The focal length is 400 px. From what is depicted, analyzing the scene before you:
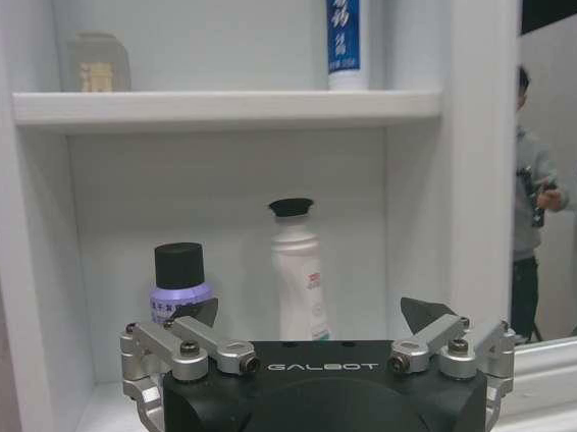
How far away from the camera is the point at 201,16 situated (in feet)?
1.058

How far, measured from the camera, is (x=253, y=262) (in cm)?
36.2

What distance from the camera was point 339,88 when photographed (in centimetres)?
33.1

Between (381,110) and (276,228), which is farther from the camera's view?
(276,228)

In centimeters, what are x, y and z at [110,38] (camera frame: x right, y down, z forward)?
(-12.0, -12.0, 27.0)

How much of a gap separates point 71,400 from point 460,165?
1.006 ft

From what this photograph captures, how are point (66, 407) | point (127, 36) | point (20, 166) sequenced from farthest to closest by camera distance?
1. point (127, 36)
2. point (66, 407)
3. point (20, 166)

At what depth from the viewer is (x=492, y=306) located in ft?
0.928

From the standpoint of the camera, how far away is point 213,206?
34.9 centimetres

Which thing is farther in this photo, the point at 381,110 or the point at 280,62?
the point at 280,62

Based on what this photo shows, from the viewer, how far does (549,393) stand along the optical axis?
305 mm

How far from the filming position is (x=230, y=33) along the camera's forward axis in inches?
12.94

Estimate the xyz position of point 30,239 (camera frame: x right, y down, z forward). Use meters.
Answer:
(-0.148, 0.014, 0.229)

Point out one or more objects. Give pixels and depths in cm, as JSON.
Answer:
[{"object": "blue tube", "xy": [345, 24], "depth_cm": 32.5}, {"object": "white bottle", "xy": [298, 270], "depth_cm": 31.8}, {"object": "black cap", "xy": [179, 278], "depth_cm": 28.7}]

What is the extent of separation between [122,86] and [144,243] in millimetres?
129

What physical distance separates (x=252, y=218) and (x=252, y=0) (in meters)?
0.182

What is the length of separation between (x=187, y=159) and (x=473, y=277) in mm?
240

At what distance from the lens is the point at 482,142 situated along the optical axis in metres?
0.265
